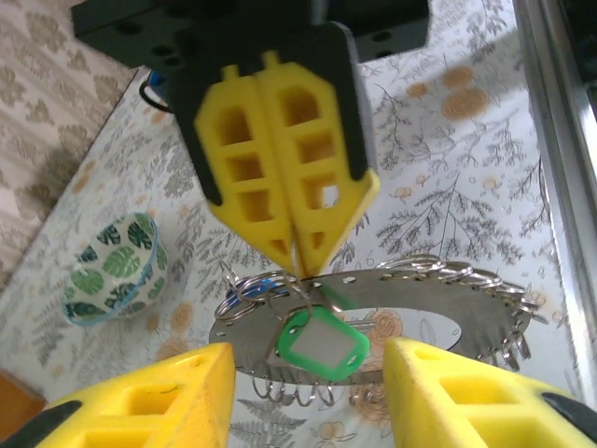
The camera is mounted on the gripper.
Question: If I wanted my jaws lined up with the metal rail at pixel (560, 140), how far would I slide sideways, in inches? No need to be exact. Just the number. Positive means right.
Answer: 8

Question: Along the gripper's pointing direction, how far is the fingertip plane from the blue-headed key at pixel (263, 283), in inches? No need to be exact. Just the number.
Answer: 1

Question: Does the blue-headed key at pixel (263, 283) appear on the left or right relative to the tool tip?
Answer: left

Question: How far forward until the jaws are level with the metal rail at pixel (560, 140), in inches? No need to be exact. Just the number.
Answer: 8

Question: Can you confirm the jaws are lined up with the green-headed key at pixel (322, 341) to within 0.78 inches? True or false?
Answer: true

